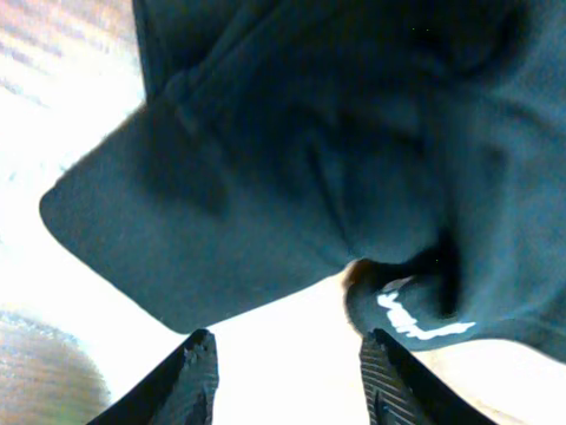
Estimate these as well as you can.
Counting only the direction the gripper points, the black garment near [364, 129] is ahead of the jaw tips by 6.2 centimeters.
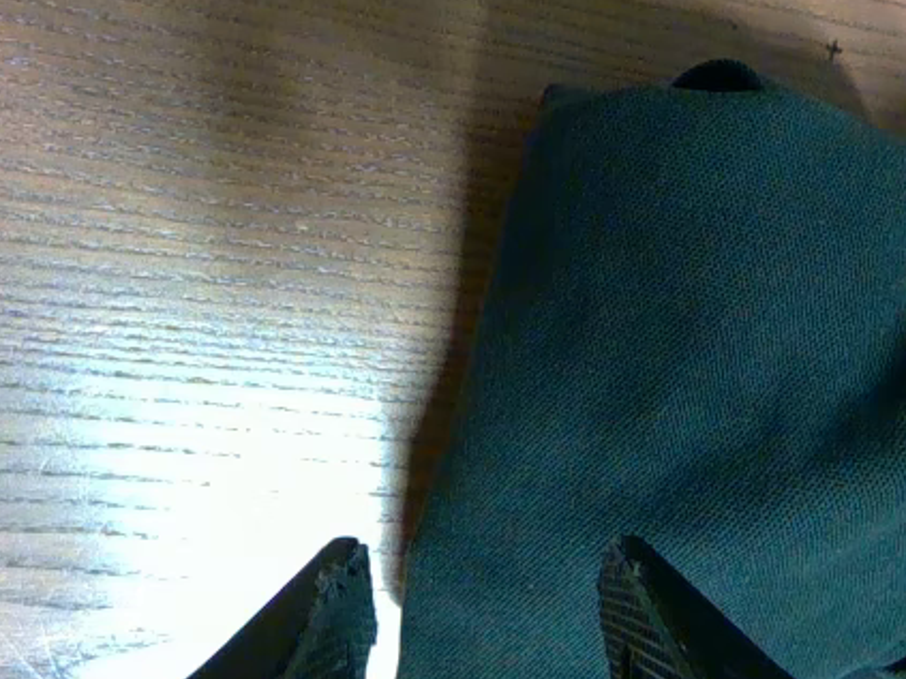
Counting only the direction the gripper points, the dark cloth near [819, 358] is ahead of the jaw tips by 5.2 centimeters.
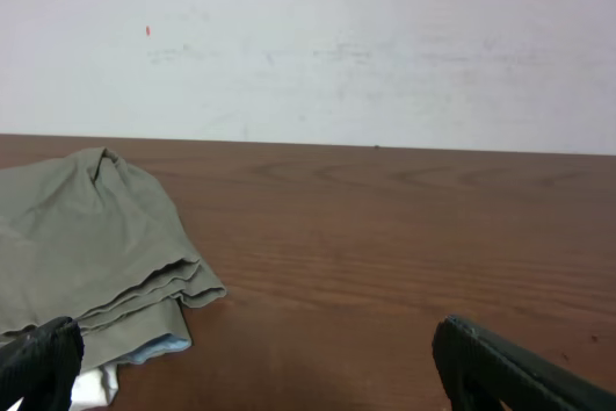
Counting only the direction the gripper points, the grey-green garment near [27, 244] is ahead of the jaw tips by 18.0 centimeters.
